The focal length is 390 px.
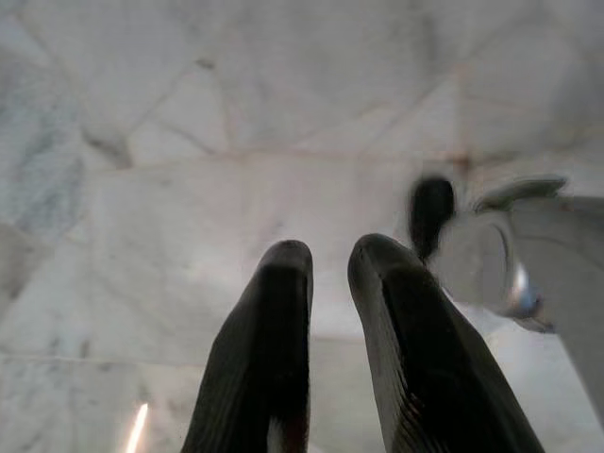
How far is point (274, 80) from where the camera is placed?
0.65 meters

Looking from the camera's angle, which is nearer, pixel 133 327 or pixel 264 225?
pixel 264 225

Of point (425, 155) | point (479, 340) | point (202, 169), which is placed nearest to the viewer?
point (479, 340)

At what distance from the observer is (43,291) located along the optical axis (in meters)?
0.82

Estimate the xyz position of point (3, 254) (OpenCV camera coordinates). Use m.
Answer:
(-0.659, 0.061, 0.831)

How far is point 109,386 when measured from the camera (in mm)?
818

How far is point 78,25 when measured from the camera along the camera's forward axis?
0.78 meters

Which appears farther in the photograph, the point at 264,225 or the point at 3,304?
the point at 3,304

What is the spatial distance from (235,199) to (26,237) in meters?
0.49

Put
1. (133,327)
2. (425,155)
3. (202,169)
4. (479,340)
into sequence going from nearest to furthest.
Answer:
(479,340) → (425,155) → (202,169) → (133,327)

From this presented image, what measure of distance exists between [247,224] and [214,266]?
10.5 cm

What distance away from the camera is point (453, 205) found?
61.5 centimetres

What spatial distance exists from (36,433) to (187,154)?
746 millimetres

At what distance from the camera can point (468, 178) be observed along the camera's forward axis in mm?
615

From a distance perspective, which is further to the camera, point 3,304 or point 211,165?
point 3,304

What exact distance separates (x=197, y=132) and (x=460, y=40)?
0.46 m

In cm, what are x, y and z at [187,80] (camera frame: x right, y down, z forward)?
(-21.0, -26.2, 68.4)

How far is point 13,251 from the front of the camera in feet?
2.71

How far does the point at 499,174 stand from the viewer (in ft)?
1.99

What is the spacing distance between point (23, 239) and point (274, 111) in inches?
24.32

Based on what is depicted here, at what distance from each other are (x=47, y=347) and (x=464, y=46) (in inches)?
40.12

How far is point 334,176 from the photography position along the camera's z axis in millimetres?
653

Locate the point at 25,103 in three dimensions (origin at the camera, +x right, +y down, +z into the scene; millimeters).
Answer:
(-583, -258, 792)
